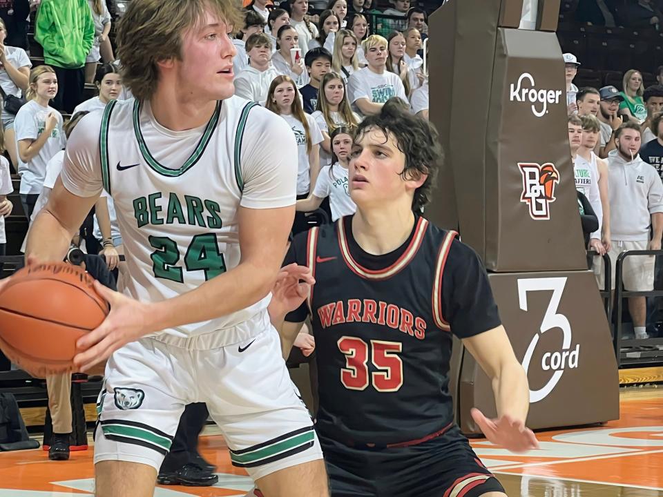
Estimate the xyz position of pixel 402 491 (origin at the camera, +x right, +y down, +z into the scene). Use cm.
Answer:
(22, 74, 312)

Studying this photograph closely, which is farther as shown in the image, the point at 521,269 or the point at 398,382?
the point at 521,269

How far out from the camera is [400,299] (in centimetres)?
329

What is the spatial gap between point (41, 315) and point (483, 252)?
15.5 ft

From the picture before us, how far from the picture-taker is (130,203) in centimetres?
283

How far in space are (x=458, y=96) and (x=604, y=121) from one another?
5.68 m

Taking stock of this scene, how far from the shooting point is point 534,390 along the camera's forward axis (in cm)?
696

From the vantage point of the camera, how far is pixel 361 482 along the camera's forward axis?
315 cm

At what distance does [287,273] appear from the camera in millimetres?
3205

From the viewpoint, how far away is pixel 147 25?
106 inches

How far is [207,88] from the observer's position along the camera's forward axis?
270cm

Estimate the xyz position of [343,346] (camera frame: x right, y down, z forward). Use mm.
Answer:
(39, 318, 3312)

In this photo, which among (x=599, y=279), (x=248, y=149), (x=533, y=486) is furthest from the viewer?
(x=599, y=279)

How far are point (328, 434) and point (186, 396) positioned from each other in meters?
0.58

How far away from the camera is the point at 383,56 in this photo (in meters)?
10.8

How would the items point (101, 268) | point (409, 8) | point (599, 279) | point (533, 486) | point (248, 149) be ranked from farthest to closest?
point (409, 8) > point (599, 279) > point (101, 268) > point (533, 486) > point (248, 149)

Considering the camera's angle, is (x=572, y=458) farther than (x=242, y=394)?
Yes

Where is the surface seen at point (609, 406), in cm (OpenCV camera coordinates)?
(200, 114, 739)

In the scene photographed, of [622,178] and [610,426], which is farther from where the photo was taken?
[622,178]

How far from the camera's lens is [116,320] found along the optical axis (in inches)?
92.6

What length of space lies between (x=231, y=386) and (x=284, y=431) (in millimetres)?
195

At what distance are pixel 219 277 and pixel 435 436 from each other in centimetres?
100

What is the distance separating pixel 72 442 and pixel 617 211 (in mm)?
5771
